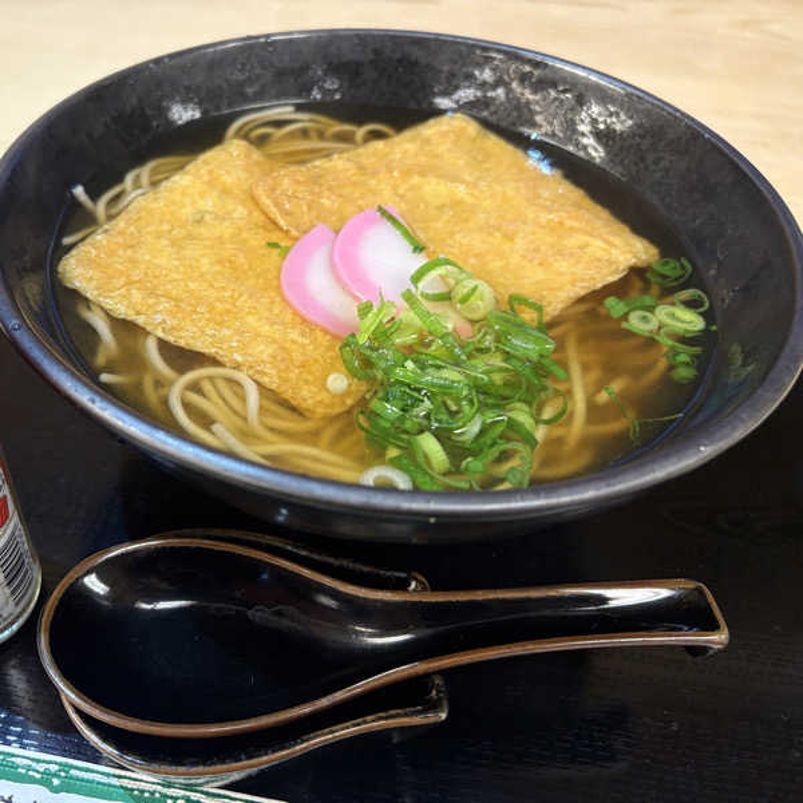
Can you tell how far the spoon handle at [546, 620] is from the camera? -> 8.4 in
Can you tell how far the fried tofu slice at [466, 210] is from the camera? -> 12.1 in
Can you tell how far the black plastic spoon at [307, 631] is from the camera? -> 8.9 in
Can you tell how far the spot at [19, 392] is from the camera? -> 11.3 in
Can you tell how far the spot at [304, 241] is from the camera? -> 11.2 in
